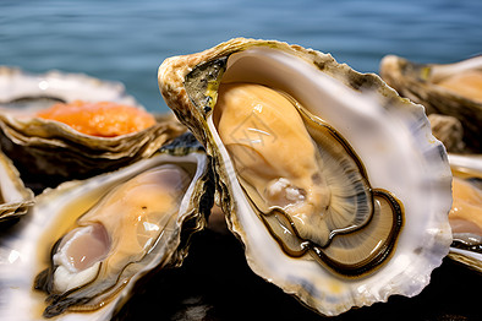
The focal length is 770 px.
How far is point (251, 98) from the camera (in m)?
0.220
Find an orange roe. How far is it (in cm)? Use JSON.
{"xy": [99, 118], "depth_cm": 28.9}
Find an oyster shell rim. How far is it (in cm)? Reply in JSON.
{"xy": [322, 63], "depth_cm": 21.6}
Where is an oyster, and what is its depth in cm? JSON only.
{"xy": [316, 170], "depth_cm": 22.1}
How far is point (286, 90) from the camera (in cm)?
22.6
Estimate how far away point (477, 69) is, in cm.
33.9
